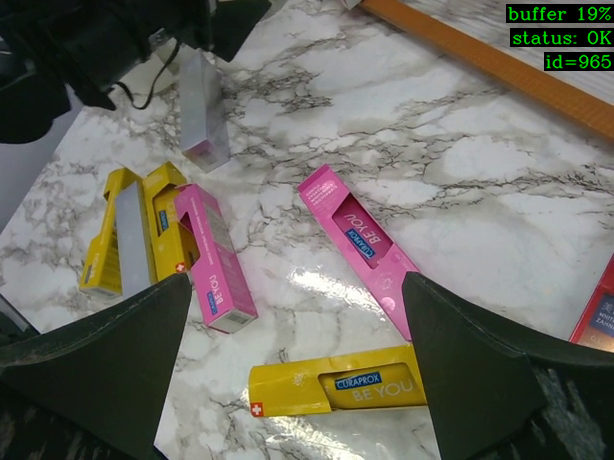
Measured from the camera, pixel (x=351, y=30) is 44cm away.
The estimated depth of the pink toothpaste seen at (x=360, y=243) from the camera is 29cm.
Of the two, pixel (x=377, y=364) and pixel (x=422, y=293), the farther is pixel (x=377, y=364).
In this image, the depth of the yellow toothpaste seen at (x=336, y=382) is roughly 25cm.
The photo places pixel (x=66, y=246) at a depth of 54cm.
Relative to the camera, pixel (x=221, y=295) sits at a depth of 32cm.
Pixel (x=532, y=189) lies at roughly 28cm from the camera.
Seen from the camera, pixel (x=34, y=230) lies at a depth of 60cm.
